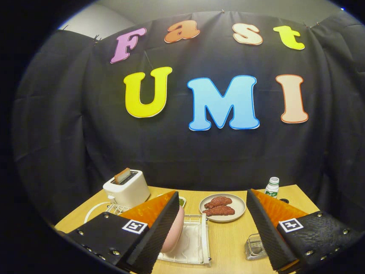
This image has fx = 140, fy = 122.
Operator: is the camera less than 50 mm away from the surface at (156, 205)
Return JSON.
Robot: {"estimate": false}
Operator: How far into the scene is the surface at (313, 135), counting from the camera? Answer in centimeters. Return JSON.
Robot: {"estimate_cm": 50.3}
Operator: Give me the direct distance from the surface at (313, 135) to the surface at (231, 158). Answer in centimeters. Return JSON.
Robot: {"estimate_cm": 50.0}
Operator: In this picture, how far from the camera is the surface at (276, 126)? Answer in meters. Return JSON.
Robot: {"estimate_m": 0.565}
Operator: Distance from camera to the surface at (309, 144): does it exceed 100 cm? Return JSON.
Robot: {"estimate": false}
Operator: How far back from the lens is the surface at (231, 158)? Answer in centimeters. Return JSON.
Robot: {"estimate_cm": 65.9}
